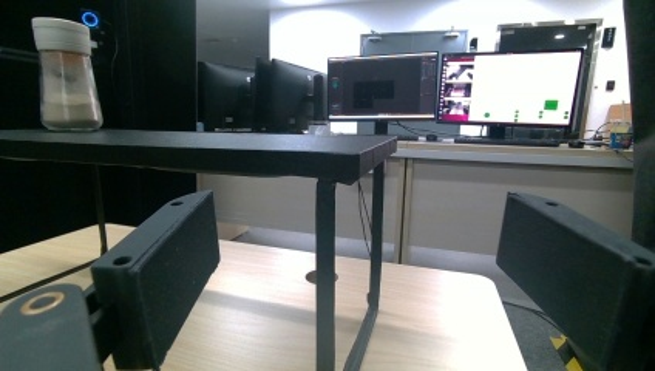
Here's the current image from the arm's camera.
Check: pixel (128, 313) nearer than 30 millimetres to camera? (Y/N)
N.
